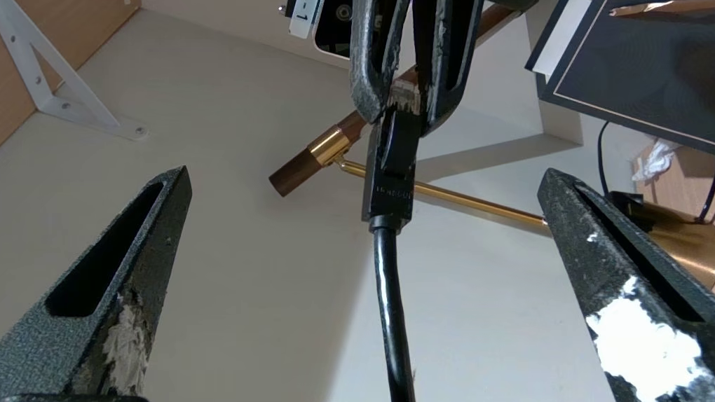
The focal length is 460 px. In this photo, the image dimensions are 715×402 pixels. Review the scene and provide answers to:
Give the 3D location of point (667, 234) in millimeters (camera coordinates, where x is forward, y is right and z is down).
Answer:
(524, 341, 37)

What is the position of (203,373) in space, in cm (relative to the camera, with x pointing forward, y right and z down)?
(45.7, -16.1, 17.9)

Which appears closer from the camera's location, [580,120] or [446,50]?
[446,50]

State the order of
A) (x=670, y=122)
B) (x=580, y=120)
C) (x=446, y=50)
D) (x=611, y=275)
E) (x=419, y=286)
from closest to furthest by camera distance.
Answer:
(x=611, y=275), (x=446, y=50), (x=670, y=122), (x=419, y=286), (x=580, y=120)

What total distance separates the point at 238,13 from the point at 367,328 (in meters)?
0.55

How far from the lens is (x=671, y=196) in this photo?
63.5cm

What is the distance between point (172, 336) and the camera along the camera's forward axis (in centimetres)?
47.4

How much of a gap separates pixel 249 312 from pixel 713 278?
1.676ft

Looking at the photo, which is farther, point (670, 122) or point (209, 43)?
point (209, 43)

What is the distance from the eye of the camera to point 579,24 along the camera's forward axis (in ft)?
1.37

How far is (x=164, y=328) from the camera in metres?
0.48

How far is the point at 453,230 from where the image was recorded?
0.62m

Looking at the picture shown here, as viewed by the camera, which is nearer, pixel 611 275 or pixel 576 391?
pixel 611 275

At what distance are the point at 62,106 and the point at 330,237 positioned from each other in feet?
1.39

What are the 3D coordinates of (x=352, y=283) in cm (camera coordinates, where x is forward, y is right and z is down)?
(55.0, -0.9, 9.9)

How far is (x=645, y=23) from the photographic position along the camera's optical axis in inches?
15.95

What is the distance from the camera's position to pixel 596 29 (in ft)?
1.36

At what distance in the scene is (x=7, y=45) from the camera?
1.696ft

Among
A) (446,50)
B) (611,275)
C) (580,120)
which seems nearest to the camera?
(611,275)

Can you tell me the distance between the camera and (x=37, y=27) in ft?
1.70

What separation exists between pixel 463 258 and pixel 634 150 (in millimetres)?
343

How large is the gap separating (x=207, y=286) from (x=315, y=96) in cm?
34.6

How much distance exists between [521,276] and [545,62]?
0.26 meters
